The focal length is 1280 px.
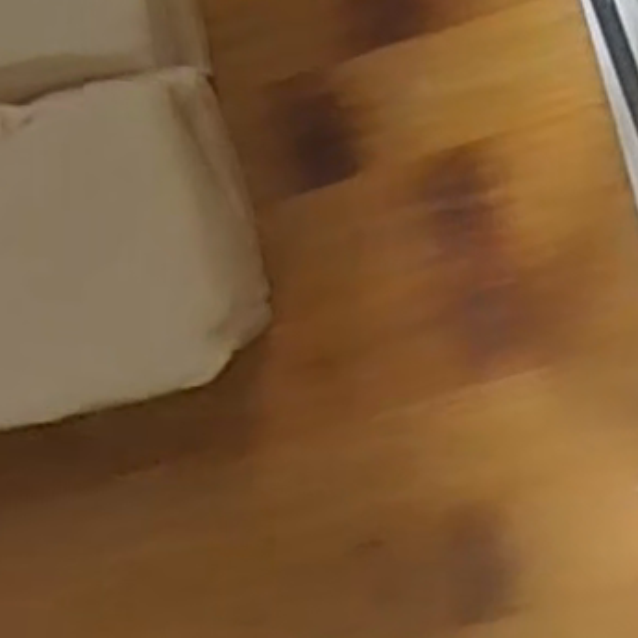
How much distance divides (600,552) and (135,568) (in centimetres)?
7.8

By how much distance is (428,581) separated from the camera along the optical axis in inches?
8.64

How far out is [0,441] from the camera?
0.715 ft

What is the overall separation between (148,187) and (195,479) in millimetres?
63

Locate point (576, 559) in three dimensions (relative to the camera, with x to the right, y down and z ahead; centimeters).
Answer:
(4.2, 4.0, 21.8)

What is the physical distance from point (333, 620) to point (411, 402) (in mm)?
40

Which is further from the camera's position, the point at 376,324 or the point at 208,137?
the point at 376,324

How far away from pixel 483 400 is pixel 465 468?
1.2 cm

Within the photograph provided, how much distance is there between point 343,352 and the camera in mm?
217

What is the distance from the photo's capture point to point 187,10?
0.666 feet

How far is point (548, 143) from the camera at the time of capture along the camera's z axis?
0.698ft

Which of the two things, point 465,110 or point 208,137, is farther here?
point 465,110

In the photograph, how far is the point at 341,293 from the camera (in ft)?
0.709

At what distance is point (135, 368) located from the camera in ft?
0.583

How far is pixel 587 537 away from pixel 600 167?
0.061 meters

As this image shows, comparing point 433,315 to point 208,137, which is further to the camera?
point 433,315

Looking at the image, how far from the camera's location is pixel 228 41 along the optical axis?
0.700 ft

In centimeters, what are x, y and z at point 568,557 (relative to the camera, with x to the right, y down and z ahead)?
(4.1, 4.0, 21.8)

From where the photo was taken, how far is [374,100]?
0.214 meters

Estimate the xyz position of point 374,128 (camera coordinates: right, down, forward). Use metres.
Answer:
(0.009, -0.032, 0.215)

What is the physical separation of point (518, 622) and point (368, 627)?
0.082 feet
